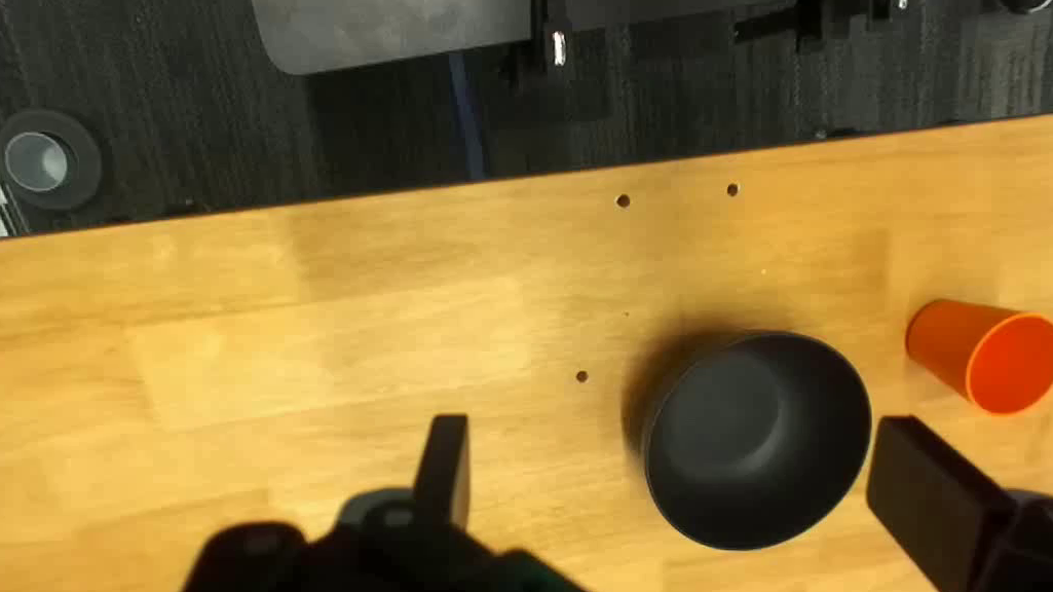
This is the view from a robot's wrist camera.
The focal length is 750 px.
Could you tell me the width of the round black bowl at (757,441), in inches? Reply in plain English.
For the round black bowl at (757,441), the width is 6.8 inches.
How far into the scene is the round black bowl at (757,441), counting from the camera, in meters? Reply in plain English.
The distance from the camera to the round black bowl at (757,441) is 0.605 meters.
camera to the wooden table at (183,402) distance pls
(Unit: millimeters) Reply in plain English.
The wooden table at (183,402) is at a depth of 527 millimeters.
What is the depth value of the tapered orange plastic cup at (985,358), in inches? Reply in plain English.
The tapered orange plastic cup at (985,358) is at a depth of 23.5 inches.
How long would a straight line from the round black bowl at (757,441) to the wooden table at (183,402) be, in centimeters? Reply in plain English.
The direct distance between the round black bowl at (757,441) and the wooden table at (183,402) works out to 43.3 centimeters.
